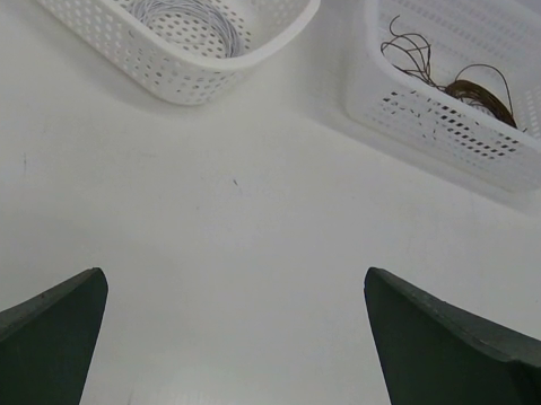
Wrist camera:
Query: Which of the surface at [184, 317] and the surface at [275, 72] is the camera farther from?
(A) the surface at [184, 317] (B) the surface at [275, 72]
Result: (B) the surface at [275, 72]
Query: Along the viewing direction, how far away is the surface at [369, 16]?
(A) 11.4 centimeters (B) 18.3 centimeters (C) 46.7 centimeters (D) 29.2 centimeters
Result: (C) 46.7 centimeters
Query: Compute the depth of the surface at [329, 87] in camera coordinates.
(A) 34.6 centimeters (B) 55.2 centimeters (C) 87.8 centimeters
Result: (B) 55.2 centimeters
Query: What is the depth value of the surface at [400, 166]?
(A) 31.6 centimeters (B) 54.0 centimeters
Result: (B) 54.0 centimeters
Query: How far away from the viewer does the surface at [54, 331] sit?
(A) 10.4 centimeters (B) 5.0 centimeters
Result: (A) 10.4 centimeters
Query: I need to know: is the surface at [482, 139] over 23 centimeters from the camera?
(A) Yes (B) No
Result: (A) Yes
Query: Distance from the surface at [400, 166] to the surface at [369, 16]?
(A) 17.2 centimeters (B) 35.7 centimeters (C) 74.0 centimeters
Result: (A) 17.2 centimeters
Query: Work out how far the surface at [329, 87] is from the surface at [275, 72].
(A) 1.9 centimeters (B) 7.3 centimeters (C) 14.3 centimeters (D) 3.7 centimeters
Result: (B) 7.3 centimeters
